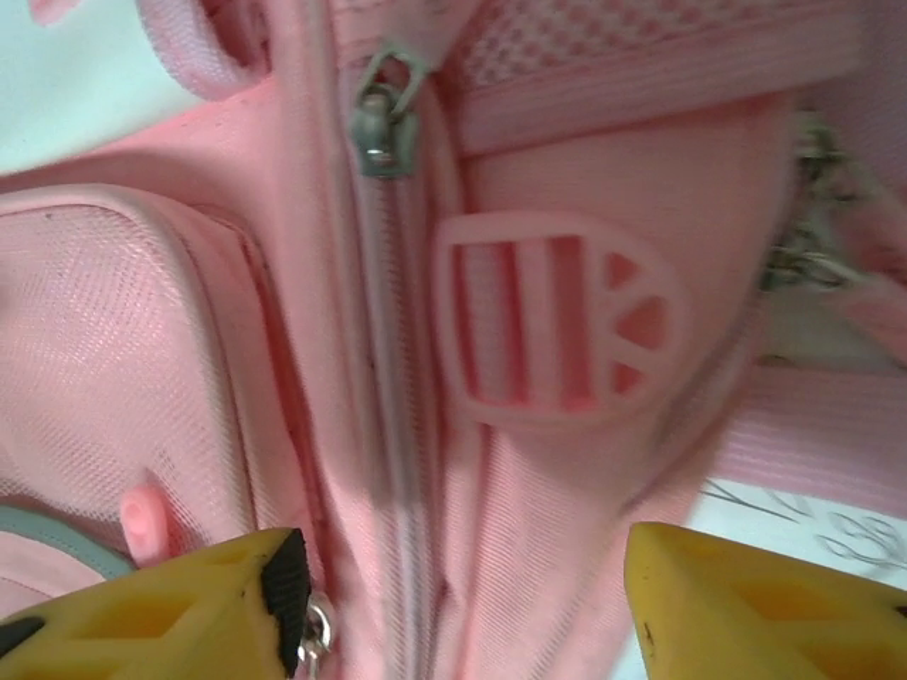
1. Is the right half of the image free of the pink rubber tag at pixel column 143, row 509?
Yes
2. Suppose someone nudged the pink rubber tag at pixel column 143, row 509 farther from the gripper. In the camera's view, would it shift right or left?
Left
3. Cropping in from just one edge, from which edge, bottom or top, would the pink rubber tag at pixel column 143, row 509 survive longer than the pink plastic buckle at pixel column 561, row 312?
Top
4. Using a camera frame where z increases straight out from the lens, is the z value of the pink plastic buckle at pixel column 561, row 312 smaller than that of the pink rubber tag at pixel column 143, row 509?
Yes
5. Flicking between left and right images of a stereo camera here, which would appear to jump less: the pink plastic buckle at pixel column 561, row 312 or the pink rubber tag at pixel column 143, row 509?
The pink rubber tag
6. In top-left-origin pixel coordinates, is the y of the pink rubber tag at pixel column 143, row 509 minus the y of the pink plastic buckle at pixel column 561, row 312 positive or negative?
Positive
